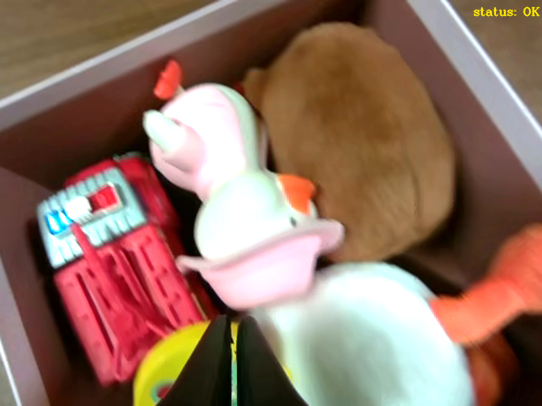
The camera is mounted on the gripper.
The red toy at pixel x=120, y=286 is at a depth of 0.134 m.
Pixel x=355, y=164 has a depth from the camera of 0.140 m.
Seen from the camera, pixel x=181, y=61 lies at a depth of 0.154 m.
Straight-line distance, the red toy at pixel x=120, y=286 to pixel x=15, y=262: 0.041 m.
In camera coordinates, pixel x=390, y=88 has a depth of 0.142 m.
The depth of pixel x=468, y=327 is 0.134 m.
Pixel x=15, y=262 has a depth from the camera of 0.130 m.
